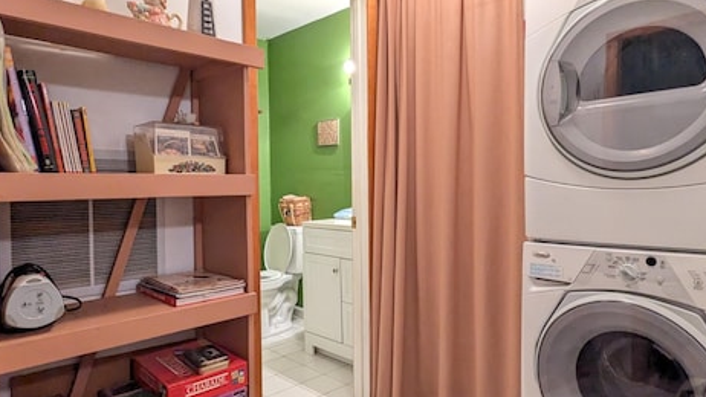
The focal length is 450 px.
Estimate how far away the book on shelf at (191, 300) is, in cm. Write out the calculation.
Edge pixels: (138, 291), (244, 292)
Real span ≈ 33.2 cm
Span in the image = sqrt((244 - 138)^2 + (292 - 291)^2) = 106 px
Distance = focal length * real span / span in the image = 450 * 33.2 / 106 = 140.9 cm
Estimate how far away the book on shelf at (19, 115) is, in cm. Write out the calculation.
Edge pixels: (4, 47), (35, 170)
Real span ≈ 31.3 cm
Span in the image = sqrt((35 - 4)^2 + (170 - 47)^2) = 127 px
Distance = focal length * real span / span in the image = 450 * 31.3 / 127 = 110.9 cm
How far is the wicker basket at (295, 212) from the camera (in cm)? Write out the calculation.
Edge pixels: (279, 210), (312, 210)
Real span ≈ 26.2 cm
Span in the image = 312 - 279 = 33 px
Distance = focal length * real span / span in the image = 450 * 26.2 / 33 = 357.3 cm
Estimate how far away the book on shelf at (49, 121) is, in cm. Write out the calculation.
Edge pixels: (39, 81), (60, 173)
Real span ≈ 24.8 cm
Span in the image = sqrt((60 - 39)^2 + (173 - 81)^2) = 94 px
Distance = focal length * real span / span in the image = 450 * 24.8 / 94 = 118.7 cm
